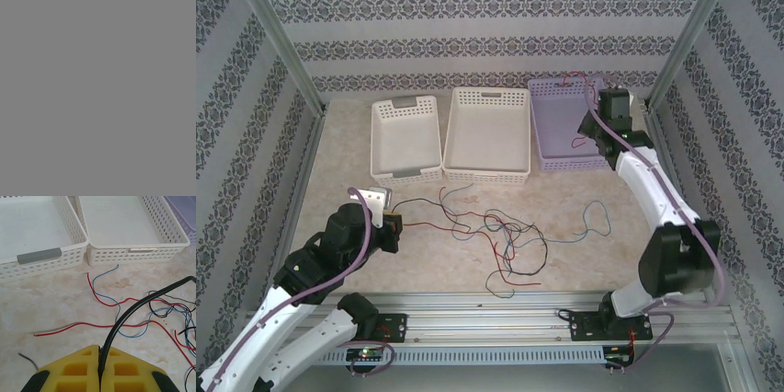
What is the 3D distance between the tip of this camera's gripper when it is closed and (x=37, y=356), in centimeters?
24.0

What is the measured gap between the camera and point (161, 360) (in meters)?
0.324

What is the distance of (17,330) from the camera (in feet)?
1.006

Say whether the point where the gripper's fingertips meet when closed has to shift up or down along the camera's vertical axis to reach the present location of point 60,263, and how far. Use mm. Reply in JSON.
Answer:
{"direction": "up", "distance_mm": 104}

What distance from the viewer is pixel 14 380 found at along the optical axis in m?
0.268

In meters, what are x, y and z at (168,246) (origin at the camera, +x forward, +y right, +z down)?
(0.373, 0.166, -0.112)

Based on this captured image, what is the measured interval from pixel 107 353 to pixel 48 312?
0.282m

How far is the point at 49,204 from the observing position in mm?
486

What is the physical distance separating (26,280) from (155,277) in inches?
12.67

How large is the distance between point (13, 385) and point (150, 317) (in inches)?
11.68

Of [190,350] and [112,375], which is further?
[190,350]

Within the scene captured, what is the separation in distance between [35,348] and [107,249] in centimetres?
24.7

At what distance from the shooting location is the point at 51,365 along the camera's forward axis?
0.068 meters

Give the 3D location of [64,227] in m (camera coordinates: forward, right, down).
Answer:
(0.449, -0.094, -0.187)

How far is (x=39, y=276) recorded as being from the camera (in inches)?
14.58

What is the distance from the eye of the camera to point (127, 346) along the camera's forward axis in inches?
12.84

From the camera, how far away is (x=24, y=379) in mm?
271

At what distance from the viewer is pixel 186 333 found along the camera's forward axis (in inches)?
14.25

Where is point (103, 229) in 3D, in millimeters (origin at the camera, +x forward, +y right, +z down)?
(478, 18, -194)

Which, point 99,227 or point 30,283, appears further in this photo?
point 99,227

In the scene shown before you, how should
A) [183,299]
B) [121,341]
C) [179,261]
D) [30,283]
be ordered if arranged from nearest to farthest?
[121,341] < [30,283] < [183,299] < [179,261]

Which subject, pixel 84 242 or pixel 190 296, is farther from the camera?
pixel 190 296

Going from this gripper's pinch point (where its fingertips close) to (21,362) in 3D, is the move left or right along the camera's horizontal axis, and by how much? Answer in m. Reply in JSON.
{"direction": "left", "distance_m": 0.137}

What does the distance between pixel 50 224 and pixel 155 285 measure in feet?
1.094

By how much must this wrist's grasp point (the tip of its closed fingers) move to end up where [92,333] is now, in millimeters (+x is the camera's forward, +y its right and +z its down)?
(235, -12, 45)

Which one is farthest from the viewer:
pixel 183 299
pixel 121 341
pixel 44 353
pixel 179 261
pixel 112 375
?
pixel 179 261

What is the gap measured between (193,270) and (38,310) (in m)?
0.435
